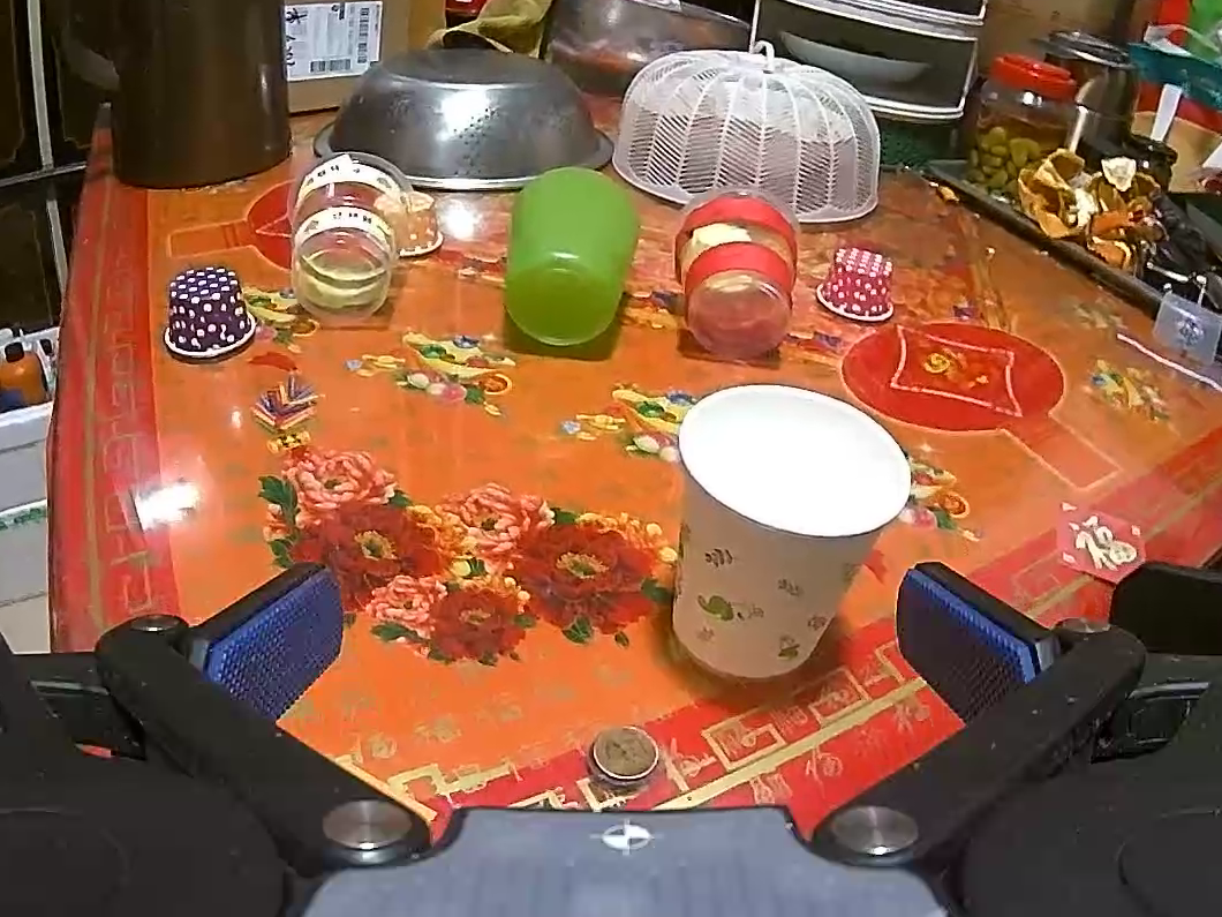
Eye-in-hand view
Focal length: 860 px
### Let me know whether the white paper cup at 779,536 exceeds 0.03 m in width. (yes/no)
yes

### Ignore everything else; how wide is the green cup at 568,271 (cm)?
about 6.1 cm

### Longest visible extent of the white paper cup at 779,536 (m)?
about 0.092 m

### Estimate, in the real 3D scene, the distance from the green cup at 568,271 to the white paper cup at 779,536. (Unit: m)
about 0.212 m

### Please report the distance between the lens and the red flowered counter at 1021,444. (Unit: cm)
about 40.7 cm

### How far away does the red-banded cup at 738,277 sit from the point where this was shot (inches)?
about 16.3 in

